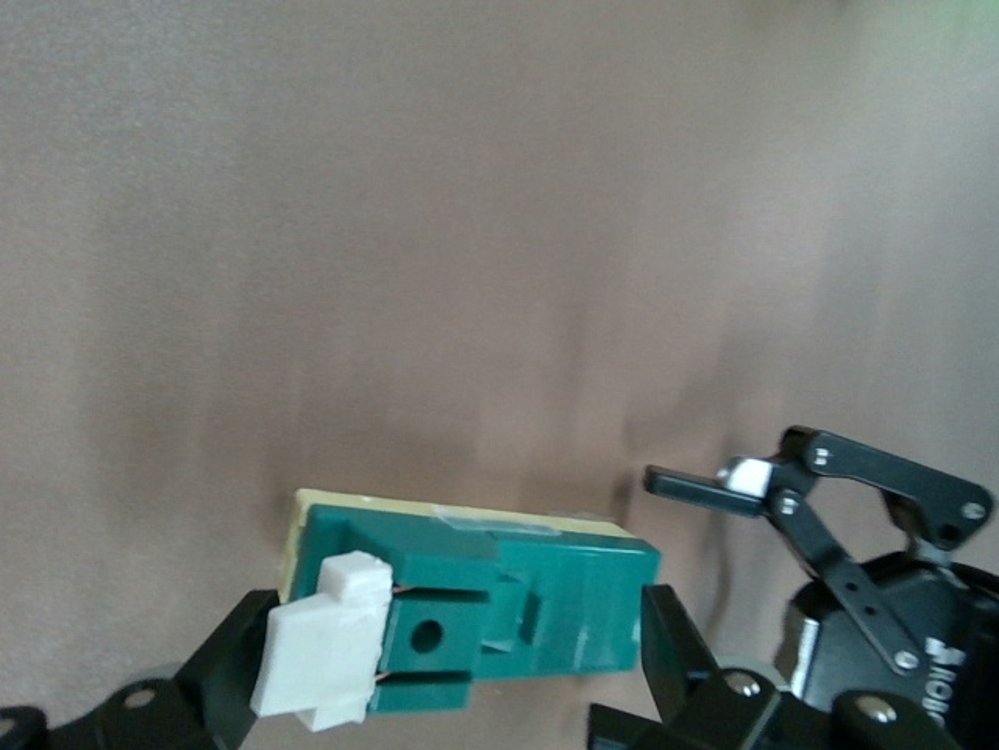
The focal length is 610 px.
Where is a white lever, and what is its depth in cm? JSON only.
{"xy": [327, 657], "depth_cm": 13.0}
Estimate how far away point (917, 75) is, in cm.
28.7
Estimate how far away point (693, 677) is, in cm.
11.1
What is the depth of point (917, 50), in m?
0.285
